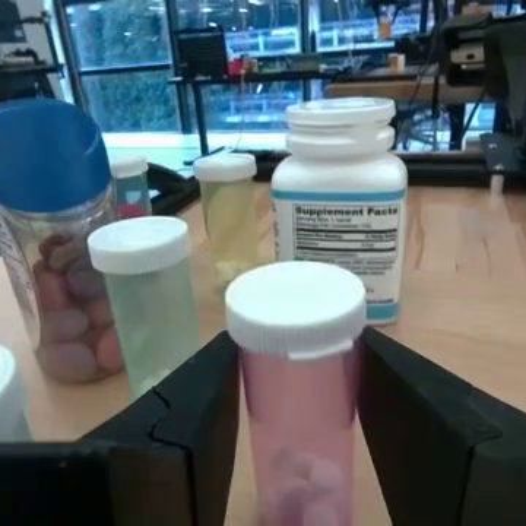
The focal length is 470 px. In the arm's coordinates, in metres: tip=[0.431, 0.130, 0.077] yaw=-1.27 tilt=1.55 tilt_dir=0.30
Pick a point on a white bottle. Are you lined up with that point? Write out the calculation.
White bottle: pixel (341, 205)
Going straight down, the gripper lands at: (293, 350)
Gap right in the picture ≈ 0.023 m
Gap up in the picture ≈ 0.069 m
Picture right, in the arm's axes = (cos(yaw), sin(yaw)) = (cos(-1.27), sin(-1.27)) = (0.296, -0.955)
Picture up, in the arm's axes = (-sin(yaw), cos(yaw)) = (0.955, 0.296)
Move = gap right * picture right + gap up * picture up = 0.023 * (0.296, -0.955) + 0.069 * (0.955, 0.296) = (0.073, -0.002) m
Goal = tip + move = (0.431, 0.130) + (0.073, -0.002) = (0.504, 0.128) m
Length of the move = sqrt(0.073^2 + (-0.002)^2) = 0.073 m
Lined up (within 0.02 m)? 0.073 >= 0.02, so no
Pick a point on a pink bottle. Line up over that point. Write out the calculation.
Pink bottle: pixel (292, 395)
Going straight down, the gripper lands at: (293, 350)
Gap right in the picture ≈ -0.002 m
Gap up in the picture ≈ -0.021 m
Picture right, in the arm's axes = (cos(yaw), sin(yaw)) = (cos(-1.27), sin(-1.27)) = (0.296, -0.955)
Picture up, in the arm's axes = (-sin(yaw), cos(yaw)) = (0.955, 0.296)
Move = gap right * picture right + gap up * picture up = -0.002 * (0.296, -0.955) + (-0.021) * (0.955, 0.296) = (-0.021, -0.004) m
Goal = tip + move = (0.431, 0.130) + (-0.021, -0.004) = (0.410, 0.126) m
Length of the move = sqrt((-0.021)^2 + (-0.004)^2) = 0.021 m
Lined up before moving (within 0.02 m)? 0.021 >= 0.02, so no
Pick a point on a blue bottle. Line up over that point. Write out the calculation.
Blue bottle: pixel (41, 219)
Going straight down, the gripper lands at: (293, 350)
Gap right in the picture ≈ -0.070 m
Gap up in the picture ≈ 0.038 m
Picture right, in the arm's axes = (cos(yaw), sin(yaw)) = (cos(-1.27), sin(-1.27)) = (0.296, -0.955)
Picture up, in the arm's axes = (-sin(yaw), cos(yaw)) = (0.955, 0.296)
Move = gap right * picture right + gap up * picture up = -0.070 * (0.296, -0.955) + 0.038 * (0.955, 0.296) = (0.016, 0.078) m
Goal = tip + move = (0.431, 0.130) + (0.016, 0.078) = (0.447, 0.208) m
Length of the move = sqrt(0.016^2 + 0.078^2) = 0.080 m
Lined up before moving (within 0.02 m)? 0.080 >= 0.02, so no
